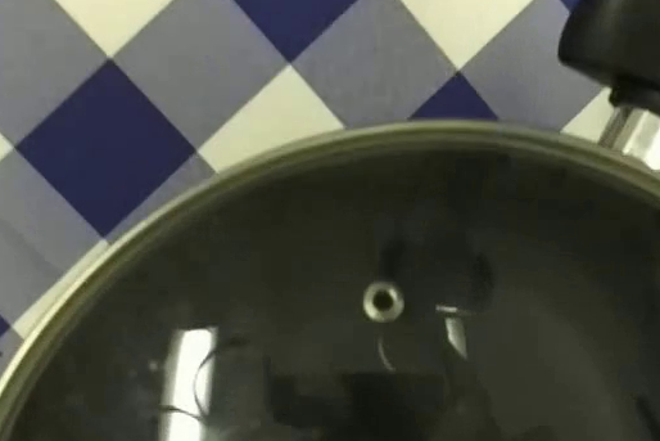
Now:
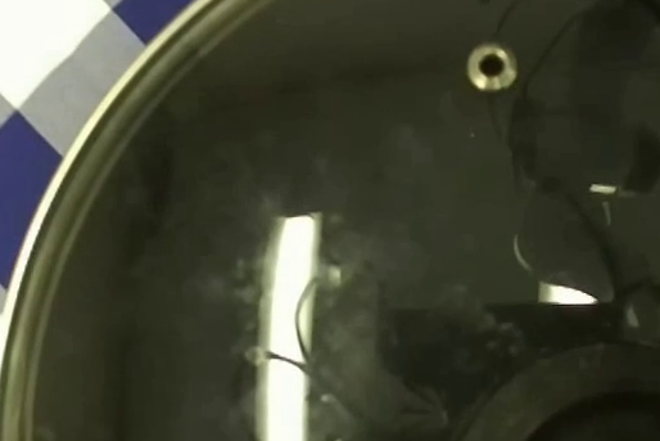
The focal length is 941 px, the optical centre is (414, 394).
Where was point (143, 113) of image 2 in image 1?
[77, 315]
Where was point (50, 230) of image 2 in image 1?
out of view
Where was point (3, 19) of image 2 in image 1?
out of view
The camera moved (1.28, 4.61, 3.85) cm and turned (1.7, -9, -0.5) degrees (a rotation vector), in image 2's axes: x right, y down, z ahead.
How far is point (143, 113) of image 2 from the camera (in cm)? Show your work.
Same point in image 1: (77, 315)
Lens distortion: small
With the camera's turn undone = (77, 315) rotated by (-1.7, 9, 0.5) degrees = (237, 344)
Parallax in y = 344 - 113 = 231 px
Pixels from centre = 344 - 394 = -50 px
Depth = (focal length * move down - pixels from centre * move ahead) / parallax = (941 * 4.61 - (-50) * 3.85) / 231 = (4338.01 - (-192.5)) / 231 = 4530.51 / 231 = 19.6 cm
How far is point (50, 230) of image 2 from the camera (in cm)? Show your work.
Same point in image 1: out of view, so can't triangulate
Depth: about 19.3 cm
